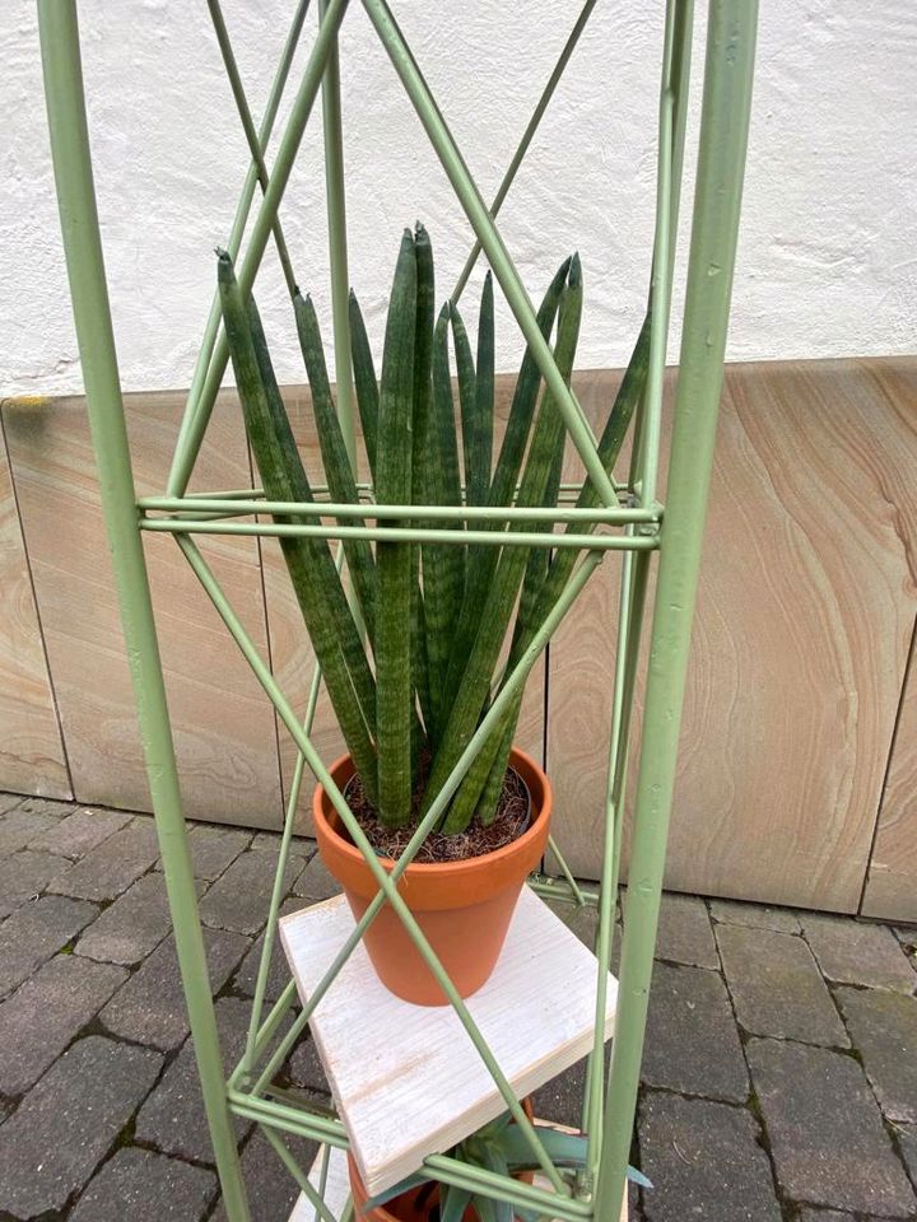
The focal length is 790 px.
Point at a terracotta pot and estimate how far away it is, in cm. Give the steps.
Pixel: (440, 895)
Edge pixels: (355, 918), (541, 854)
Size in pixels = sqrt((541 - 355)^2 + (918 - 854)^2) = 197 px
Physical size: about 16.0 cm
Distance = focal length * physical size / size in pixels = 790 * 16.0 / 197 = 64.2 cm
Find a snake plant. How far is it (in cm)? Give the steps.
Pixel: (422, 465)
Edge pixels: (422, 231), (447, 831)
Size in pixels = sqrt((447 - 422)^2 + (831 - 231)^2) = 601 px
Physical size: about 48.1 cm
Distance = focal length * physical size / size in pixels = 790 * 48.1 / 601 = 63.2 cm
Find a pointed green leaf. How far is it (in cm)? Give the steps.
Pixel: (396, 555)
Edge pixels: (391, 825), (406, 229)
Size in pixels = sqrt((406 - 391)^2 + (825 - 229)^2) = 596 px
Physical size: about 43.1 cm
Distance = focal length * physical size / size in pixels = 790 * 43.1 / 596 = 57.1 cm
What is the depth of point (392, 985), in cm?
68.0
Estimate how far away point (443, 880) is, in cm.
60.4
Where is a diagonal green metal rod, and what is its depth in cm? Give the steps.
Pixel: (420, 830)
Edge pixels: (186, 540), (558, 1192)
Size in pixels = sqrt((558 - 186)^2 + (1192 - 540)^2) = 751 px
Physical size: about 53.1 cm
Distance = focal length * physical size / size in pixels = 790 * 53.1 / 751 = 55.9 cm
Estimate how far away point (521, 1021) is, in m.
0.666
